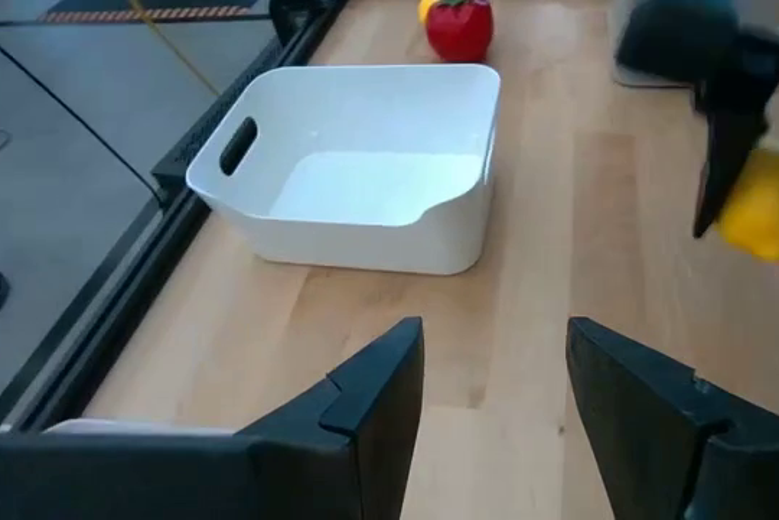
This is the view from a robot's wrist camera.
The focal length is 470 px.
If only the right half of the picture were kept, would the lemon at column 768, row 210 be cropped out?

No

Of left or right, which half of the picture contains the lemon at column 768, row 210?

Right

